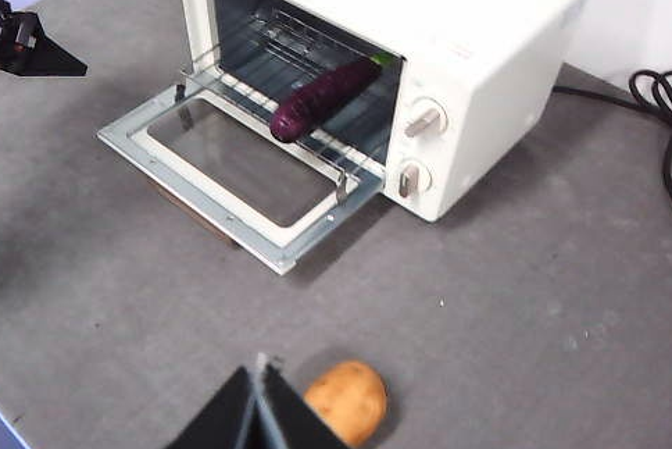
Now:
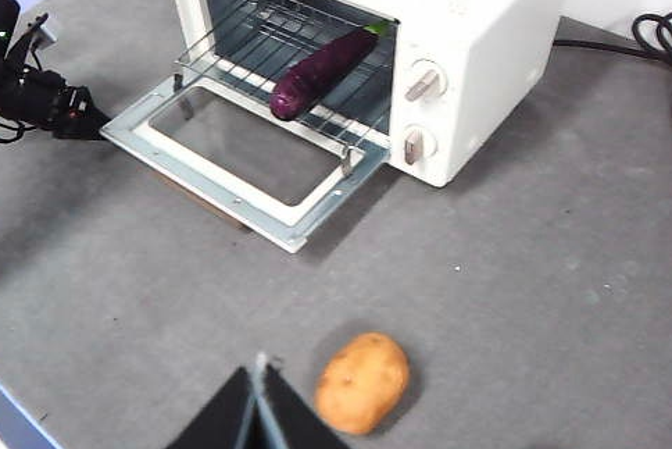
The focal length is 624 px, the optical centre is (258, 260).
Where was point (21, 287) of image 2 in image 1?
[5, 284]
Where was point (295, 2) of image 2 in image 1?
[302, 24]
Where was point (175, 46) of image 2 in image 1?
[179, 55]
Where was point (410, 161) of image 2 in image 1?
[404, 194]
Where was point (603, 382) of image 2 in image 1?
[575, 429]
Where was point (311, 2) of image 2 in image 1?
[319, 27]
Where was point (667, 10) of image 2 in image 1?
[665, 68]
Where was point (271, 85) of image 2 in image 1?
[273, 105]
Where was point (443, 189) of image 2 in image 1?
[433, 224]
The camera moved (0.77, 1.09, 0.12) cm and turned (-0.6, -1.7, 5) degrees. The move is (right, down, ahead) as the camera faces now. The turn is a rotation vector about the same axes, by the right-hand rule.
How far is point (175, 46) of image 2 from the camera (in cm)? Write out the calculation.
In image 1: (179, 55)
Lens distortion: small
Corrected for the turn = (179, 55) rotated by (0.6, 1.7, -5) degrees = (180, 55)
Parallax in y = 55 - 46 = 9 px, too small to triangulate
Depth ~ 85.5 cm
